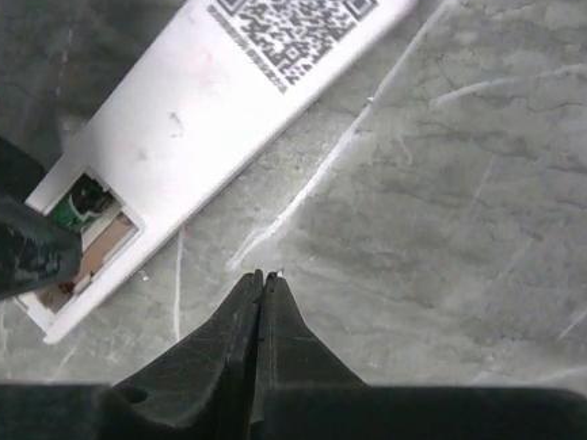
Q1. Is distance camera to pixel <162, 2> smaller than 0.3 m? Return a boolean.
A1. true

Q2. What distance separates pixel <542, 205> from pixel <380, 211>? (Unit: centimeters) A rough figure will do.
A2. My estimate is 4 cm.

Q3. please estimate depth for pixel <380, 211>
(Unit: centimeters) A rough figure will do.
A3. Around 16 cm.

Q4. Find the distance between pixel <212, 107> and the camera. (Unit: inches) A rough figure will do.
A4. It's roughly 5 in from the lens.

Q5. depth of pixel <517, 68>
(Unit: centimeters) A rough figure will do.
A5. It's roughly 13 cm from the lens.

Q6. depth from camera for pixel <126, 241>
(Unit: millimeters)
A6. Roughly 157 mm.

